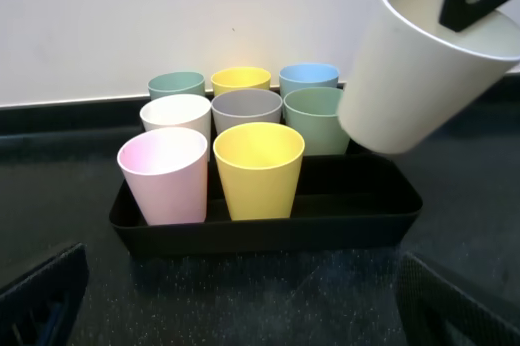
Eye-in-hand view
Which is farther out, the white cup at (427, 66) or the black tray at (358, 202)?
black tray
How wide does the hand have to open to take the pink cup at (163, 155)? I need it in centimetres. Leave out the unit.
6.4
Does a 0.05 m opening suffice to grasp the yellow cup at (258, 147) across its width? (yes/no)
no
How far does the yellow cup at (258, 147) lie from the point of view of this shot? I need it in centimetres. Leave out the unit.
29.8
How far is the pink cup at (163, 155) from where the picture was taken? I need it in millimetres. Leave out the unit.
305
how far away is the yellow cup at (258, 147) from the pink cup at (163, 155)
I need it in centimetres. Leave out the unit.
8.9
